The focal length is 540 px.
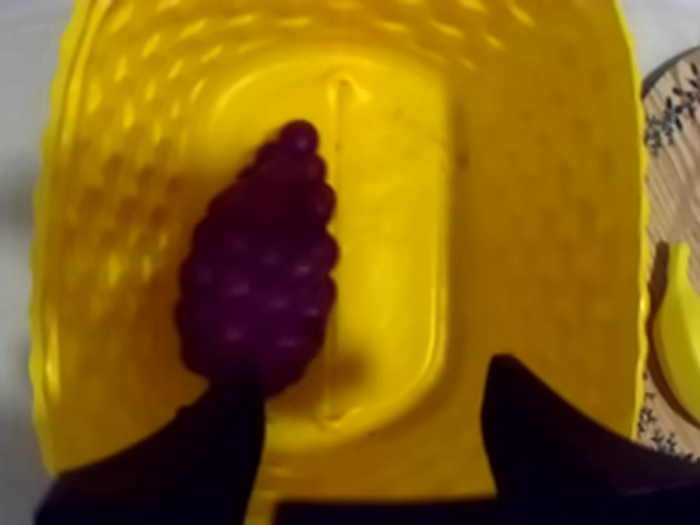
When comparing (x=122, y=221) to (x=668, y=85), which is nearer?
(x=122, y=221)

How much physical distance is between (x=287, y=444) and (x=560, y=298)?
148 millimetres

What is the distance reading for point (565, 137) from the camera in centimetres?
19.2

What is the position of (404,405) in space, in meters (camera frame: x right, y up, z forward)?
(0.027, -0.070, 0.259)

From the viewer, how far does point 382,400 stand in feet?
0.852

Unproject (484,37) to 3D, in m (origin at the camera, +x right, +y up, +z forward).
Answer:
(0.060, 0.102, 0.223)

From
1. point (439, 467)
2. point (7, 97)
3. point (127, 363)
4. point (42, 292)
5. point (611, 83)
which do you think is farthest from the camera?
point (7, 97)

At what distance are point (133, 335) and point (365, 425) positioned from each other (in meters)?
0.120

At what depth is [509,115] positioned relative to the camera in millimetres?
229

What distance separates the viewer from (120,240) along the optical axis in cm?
20.2

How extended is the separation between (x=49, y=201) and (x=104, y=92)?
0.178 feet

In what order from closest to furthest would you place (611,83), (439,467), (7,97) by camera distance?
1. (611,83)
2. (439,467)
3. (7,97)

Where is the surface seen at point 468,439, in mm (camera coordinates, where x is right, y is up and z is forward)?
(52, -78, 226)

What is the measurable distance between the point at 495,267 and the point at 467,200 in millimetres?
39

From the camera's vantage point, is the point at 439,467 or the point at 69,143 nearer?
the point at 69,143

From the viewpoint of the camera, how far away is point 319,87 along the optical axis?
26.3 cm

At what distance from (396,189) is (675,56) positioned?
20.2 centimetres

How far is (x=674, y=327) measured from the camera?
0.786ft

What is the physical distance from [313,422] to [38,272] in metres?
0.156

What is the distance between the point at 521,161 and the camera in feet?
0.728

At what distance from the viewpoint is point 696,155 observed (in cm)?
26.7

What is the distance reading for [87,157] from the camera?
0.173 meters

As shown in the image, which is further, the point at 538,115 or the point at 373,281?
the point at 373,281
